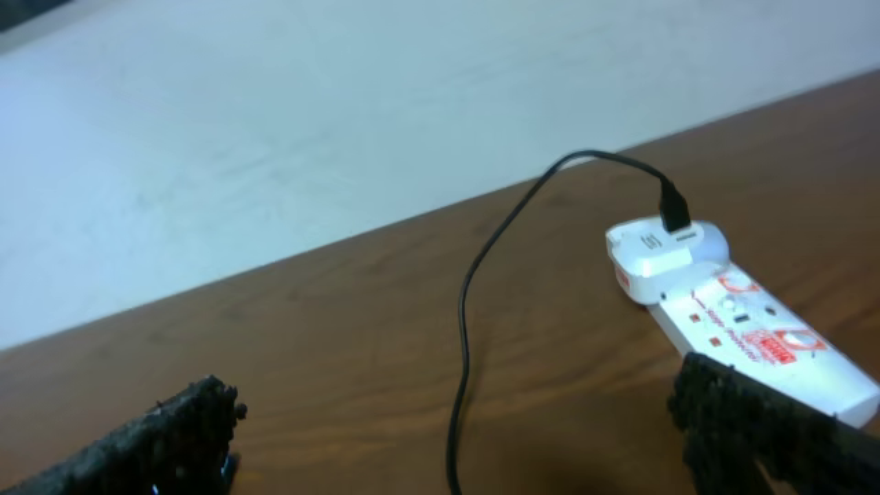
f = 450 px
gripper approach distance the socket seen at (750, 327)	6 inches
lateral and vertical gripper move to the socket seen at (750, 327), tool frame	7 inches right and 3 inches down
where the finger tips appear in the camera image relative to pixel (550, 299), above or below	below
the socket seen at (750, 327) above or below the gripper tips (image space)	above
